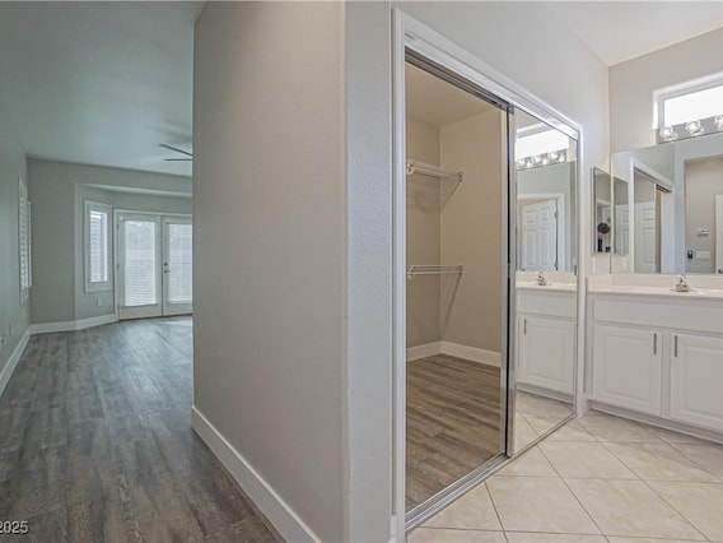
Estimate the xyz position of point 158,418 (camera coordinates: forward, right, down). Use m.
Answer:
(2.67, -1.39, 1.01)

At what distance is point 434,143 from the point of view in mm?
3911

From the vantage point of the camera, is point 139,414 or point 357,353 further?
point 139,414

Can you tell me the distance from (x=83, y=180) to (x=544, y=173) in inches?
260

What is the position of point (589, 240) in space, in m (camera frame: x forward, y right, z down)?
(2.79, 1.65, -0.23)

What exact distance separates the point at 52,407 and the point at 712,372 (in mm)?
4390

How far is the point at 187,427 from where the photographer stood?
2529 mm

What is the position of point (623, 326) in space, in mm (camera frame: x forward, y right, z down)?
(2578, 1747, 369)

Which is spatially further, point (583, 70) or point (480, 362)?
point (480, 362)

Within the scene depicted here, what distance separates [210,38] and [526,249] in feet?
7.42

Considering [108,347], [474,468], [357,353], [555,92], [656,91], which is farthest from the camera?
[108,347]

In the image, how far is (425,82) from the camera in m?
3.06

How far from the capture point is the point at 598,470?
1.98 m

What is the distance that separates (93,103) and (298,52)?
10.9 feet

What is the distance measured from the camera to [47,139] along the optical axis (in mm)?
4768

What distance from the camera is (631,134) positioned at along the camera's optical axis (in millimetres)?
2962

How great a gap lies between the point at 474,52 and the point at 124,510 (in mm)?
2578

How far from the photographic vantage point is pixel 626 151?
2.99 m

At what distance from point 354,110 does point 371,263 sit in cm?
49

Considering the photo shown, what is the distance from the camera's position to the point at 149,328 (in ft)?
20.4

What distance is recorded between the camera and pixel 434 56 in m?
1.64

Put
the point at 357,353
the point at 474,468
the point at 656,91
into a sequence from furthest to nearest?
1. the point at 656,91
2. the point at 474,468
3. the point at 357,353

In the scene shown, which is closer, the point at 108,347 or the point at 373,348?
the point at 373,348
